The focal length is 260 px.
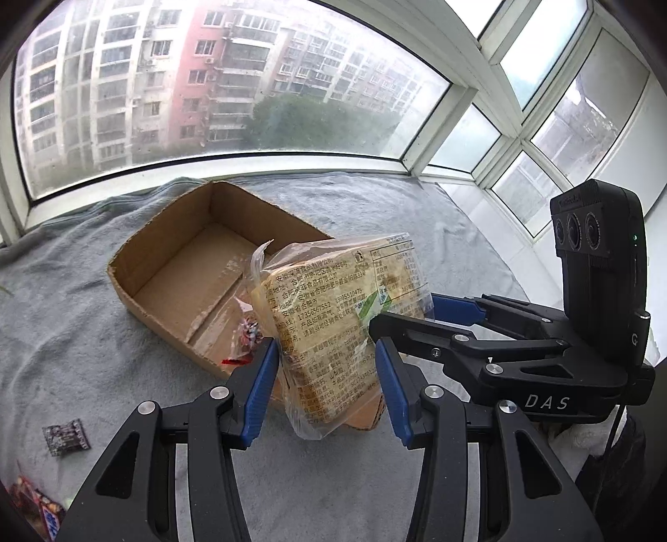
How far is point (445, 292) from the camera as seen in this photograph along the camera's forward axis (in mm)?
404

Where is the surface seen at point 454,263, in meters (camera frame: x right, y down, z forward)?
(0.253, -0.028, 0.475)

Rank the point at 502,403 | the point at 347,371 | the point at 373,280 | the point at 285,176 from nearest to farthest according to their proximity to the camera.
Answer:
the point at 502,403 → the point at 347,371 → the point at 373,280 → the point at 285,176

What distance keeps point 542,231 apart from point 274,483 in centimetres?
141.7

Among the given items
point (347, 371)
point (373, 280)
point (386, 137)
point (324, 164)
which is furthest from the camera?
point (386, 137)

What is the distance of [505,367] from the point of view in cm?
7.4

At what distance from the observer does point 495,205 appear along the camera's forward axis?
40.60 inches

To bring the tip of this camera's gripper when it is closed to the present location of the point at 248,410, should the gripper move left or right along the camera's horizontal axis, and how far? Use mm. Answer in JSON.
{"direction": "left", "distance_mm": 25}

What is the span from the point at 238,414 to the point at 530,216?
144.2 centimetres

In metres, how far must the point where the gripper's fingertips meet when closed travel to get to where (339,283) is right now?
0.033

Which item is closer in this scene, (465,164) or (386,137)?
(386,137)

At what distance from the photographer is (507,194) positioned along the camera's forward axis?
1041mm

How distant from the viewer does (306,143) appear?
437mm

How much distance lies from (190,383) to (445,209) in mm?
685

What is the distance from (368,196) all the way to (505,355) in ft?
1.470

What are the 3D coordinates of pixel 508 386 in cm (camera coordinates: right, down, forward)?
(6.5, 3.9, 6.9)

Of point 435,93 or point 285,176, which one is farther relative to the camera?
point 435,93

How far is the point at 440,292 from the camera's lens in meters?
0.400

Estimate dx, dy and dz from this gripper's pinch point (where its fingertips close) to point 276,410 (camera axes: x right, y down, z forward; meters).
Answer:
(-0.046, 0.082, 0.071)

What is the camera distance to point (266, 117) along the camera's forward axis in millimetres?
341

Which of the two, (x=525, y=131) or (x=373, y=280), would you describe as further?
(x=525, y=131)

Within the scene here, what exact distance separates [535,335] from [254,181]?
40.0cm

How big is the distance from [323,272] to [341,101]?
1.344ft

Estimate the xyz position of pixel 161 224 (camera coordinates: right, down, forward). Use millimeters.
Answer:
(-160, -50, 205)

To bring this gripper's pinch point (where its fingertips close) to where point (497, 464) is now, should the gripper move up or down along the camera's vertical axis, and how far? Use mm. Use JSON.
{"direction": "down", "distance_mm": 17}

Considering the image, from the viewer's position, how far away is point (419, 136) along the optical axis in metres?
0.582

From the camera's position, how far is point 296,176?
1.400 ft
